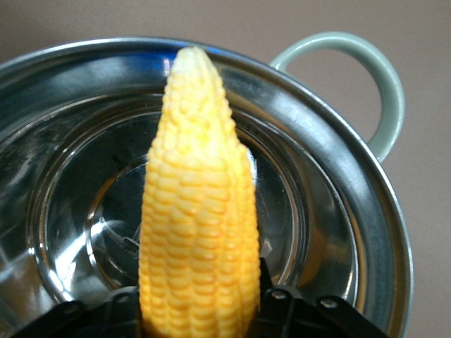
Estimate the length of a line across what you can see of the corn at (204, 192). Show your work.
True size ≈ 4.4 cm
Edge pixels: (144, 192), (254, 192)
Apparent size = 254 - 144 = 110 px
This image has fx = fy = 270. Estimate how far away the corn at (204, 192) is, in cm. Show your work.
Distance = focal length · true size / apparent size = 270 · 4.4 / 110 = 10.8 cm
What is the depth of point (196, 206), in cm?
9.9
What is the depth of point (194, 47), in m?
0.101
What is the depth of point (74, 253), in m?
0.202
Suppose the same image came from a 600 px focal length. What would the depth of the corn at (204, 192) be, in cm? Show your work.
Distance = focal length · true size / apparent size = 600 · 4.4 / 110 = 24.0 cm
